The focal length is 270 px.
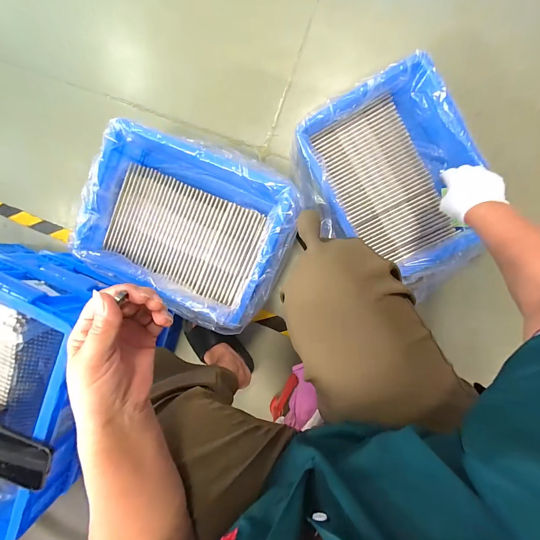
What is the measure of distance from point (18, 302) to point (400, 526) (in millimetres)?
513

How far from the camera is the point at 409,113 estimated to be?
624 millimetres

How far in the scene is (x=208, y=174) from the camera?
637mm

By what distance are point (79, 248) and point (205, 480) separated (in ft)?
1.700

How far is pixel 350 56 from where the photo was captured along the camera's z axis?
0.691 metres

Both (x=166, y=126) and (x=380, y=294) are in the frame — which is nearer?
(x=380, y=294)

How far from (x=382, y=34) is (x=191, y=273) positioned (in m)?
0.764

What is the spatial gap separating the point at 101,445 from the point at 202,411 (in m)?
0.177

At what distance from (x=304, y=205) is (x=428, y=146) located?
32.5 cm

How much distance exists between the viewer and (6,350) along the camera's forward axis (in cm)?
41.4

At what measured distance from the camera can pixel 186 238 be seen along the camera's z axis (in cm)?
62.5

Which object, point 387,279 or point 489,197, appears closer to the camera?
point 387,279

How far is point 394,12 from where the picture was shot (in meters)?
0.670

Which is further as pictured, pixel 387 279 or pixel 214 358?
pixel 214 358

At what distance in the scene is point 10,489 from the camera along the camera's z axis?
0.447 m

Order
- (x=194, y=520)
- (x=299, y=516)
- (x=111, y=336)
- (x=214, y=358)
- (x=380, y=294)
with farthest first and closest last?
(x=214, y=358), (x=194, y=520), (x=380, y=294), (x=111, y=336), (x=299, y=516)

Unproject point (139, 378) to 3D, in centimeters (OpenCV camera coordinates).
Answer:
(-12.4, 10.4, 26.1)

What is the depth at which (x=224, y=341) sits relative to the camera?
0.705 m

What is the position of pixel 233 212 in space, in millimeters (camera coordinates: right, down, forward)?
(-80, -127, 597)

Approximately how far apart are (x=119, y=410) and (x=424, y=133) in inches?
29.91

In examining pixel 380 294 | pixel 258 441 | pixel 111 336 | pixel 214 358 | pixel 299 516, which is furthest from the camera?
pixel 214 358

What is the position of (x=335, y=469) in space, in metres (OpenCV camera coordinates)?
(0.053, 0.162, 0.220)

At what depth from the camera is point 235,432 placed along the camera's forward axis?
40.5cm
